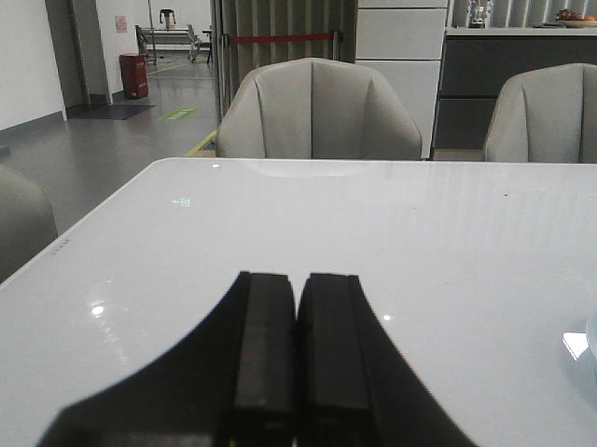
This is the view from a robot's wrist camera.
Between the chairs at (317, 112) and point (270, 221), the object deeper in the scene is the chairs at (317, 112).
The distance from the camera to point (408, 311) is 43.8 centimeters.
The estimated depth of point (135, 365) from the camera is 37.3 centimeters.
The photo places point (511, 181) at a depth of 77.7 centimeters.
